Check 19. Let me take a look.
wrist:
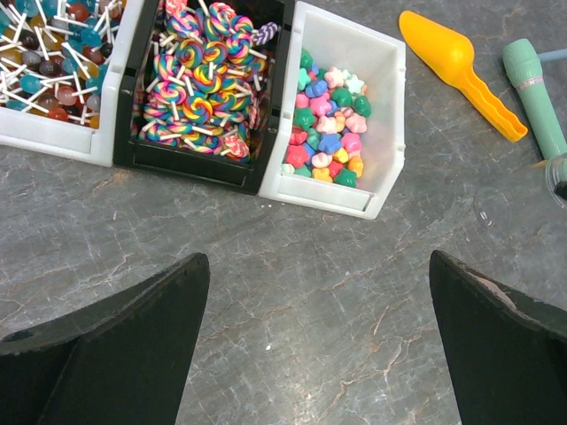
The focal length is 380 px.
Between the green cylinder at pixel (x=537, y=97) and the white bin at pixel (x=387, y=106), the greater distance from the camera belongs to the green cylinder.
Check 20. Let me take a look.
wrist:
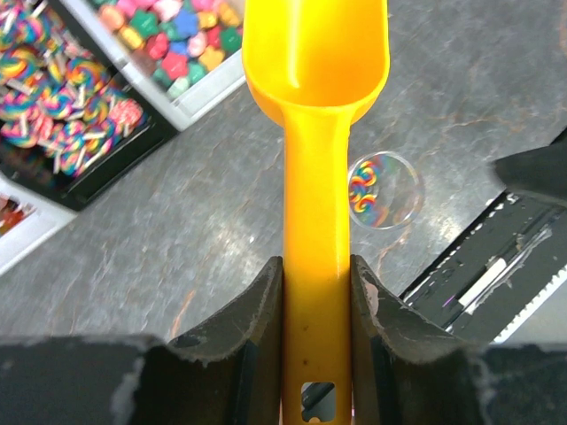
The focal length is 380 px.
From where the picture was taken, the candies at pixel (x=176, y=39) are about 36.1 cm away.
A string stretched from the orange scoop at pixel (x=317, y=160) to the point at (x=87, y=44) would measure 26.0 cm.
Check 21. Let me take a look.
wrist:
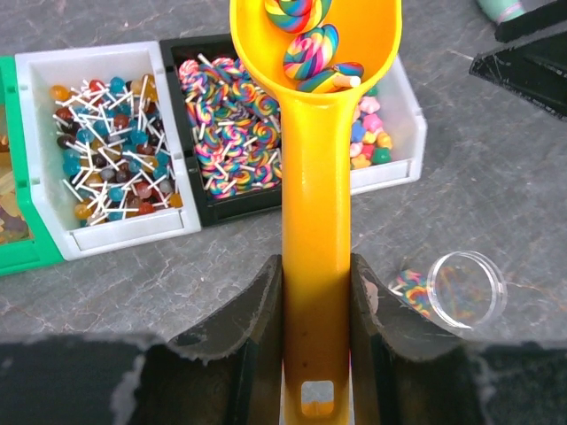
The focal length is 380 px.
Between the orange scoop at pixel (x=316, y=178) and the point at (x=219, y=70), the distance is 31.8 cm.
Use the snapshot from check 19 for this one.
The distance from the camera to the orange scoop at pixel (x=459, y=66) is 47.1 cm.
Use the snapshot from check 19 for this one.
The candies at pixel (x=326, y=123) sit 38.6 cm from the camera.
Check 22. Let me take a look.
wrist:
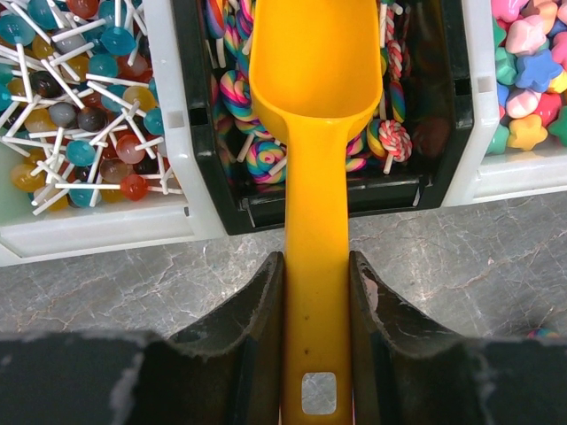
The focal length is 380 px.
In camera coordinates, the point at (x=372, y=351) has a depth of 6.9 cm.
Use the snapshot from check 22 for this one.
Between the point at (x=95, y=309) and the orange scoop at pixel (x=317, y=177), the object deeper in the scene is the point at (x=95, y=309).
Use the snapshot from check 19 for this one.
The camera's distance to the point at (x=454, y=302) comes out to 11.5 cm.
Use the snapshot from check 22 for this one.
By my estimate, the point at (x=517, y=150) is 22.1 cm from the camera.
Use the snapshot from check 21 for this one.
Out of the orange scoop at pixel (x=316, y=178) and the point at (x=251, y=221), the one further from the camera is the point at (x=251, y=221).
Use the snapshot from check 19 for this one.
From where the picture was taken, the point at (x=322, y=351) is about 35.8 cm away.
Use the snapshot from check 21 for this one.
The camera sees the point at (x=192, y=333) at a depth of 8.0 cm.
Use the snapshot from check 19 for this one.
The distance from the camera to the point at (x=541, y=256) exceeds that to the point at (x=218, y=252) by 11.5 cm.
